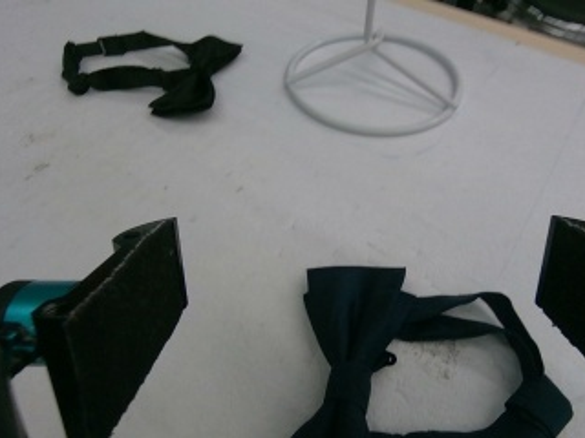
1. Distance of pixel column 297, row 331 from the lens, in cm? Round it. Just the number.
18
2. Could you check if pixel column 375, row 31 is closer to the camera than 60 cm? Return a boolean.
true
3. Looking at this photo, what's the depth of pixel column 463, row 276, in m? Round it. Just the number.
0.20
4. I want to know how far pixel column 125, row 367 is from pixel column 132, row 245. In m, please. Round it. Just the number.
0.02
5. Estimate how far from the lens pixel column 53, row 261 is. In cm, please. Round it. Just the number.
21
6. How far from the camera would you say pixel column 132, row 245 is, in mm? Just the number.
79
